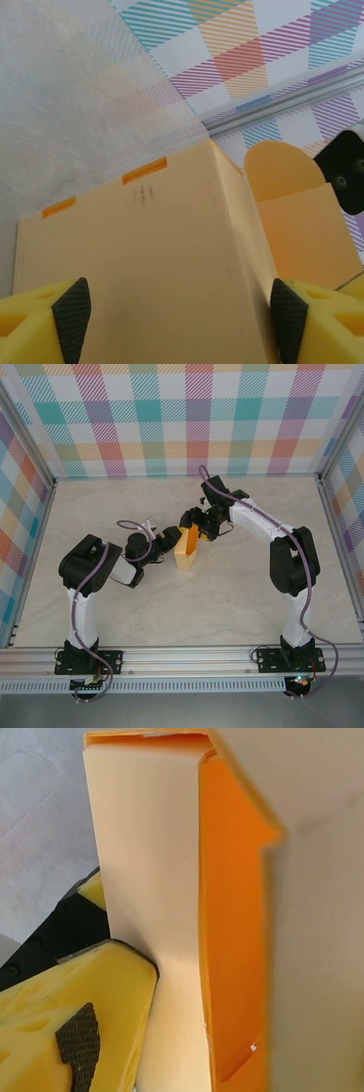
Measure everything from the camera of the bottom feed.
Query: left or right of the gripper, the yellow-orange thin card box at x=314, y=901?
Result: right
